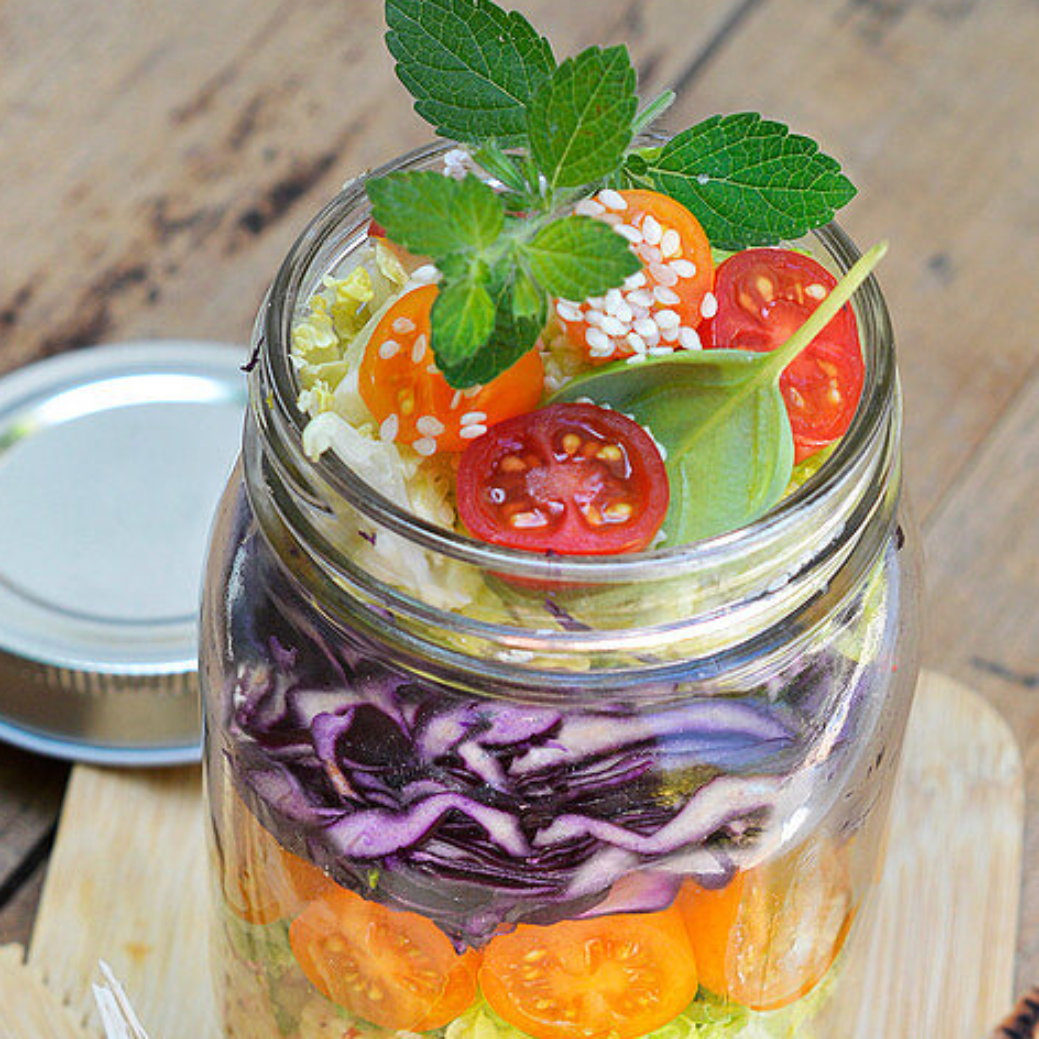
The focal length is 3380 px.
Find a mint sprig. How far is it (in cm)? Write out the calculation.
Position in the image: (553, 172)
Edge pixels: (370, 181), (852, 192)
Apparent span = √((852 − 370)² + (192 − 181)²) = 482 px
Real span ≈ 5.1 cm
Depth = focal length × real span ÷ apparent span = 3380 × 5.1 ÷ 482 = 35.8 cm
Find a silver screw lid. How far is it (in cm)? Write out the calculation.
Position in the image: (69, 549)
Edge pixels: (16, 742), (128, 342)
Apparent span = √((128 − 16)² + (742 − 342)²) = 415 px
Real span ≈ 5.9 cm
Depth = focal length × real span ÷ apparent span = 3380 × 5.9 ÷ 415 = 48.1 cm
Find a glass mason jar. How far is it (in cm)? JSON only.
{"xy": [542, 833], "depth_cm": 35.7}
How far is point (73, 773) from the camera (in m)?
0.464
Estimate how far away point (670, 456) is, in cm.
35.2
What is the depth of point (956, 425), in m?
0.508
